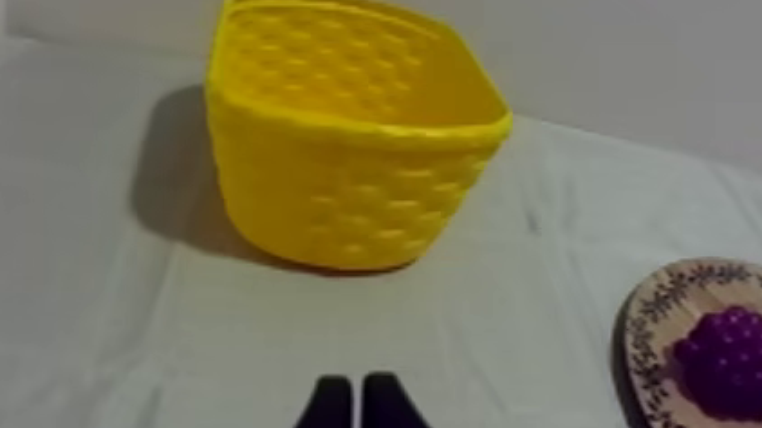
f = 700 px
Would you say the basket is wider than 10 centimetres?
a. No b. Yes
b.
